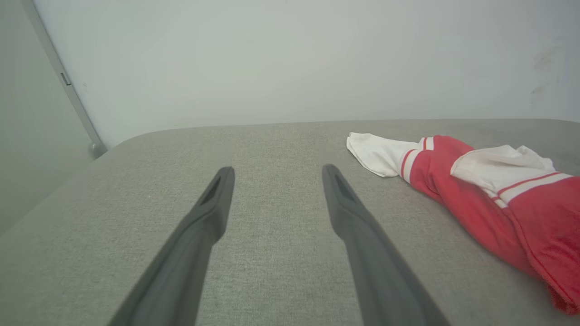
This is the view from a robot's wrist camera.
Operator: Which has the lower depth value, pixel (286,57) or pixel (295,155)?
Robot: Pixel (295,155)
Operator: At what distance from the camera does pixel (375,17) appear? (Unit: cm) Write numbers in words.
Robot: Fifty-four centimetres
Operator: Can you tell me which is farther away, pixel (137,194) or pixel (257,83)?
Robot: Pixel (257,83)
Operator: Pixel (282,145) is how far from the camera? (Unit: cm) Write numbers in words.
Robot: Thirty-eight centimetres
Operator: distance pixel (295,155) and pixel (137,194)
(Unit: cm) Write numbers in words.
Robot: Twenty-three centimetres
